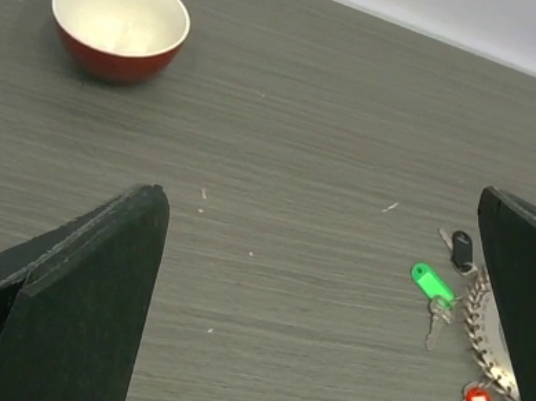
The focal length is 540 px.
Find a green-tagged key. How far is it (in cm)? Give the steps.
Position in the image: (423, 274)
Endpoints: (413, 266), (451, 304)
Apparent span = sqrt((451 - 413)^2 + (304 - 266)^2) = 54 px
Physical span: about 4.8 cm
Distance = focal length * physical span / apparent span = 540 * 4.8 / 54 = 48.0 cm
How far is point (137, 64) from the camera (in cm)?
45.9
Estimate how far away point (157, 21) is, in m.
0.513
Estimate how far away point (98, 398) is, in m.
0.105
